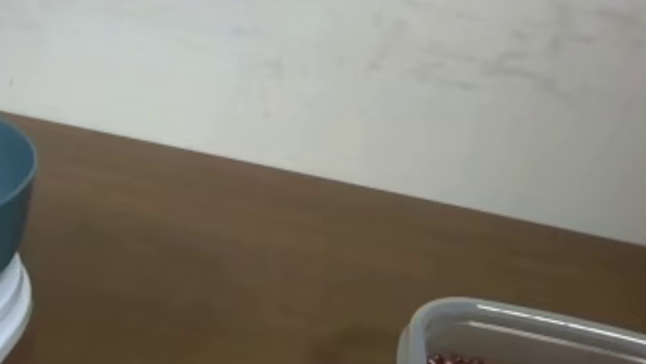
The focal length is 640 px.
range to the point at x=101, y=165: 0.570 metres.
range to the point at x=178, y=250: 0.468 metres.
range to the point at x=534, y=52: 0.587 metres.
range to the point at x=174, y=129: 0.635 metres.
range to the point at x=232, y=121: 0.628 metres.
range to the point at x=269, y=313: 0.422 metres.
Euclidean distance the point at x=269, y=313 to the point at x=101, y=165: 0.246 metres.
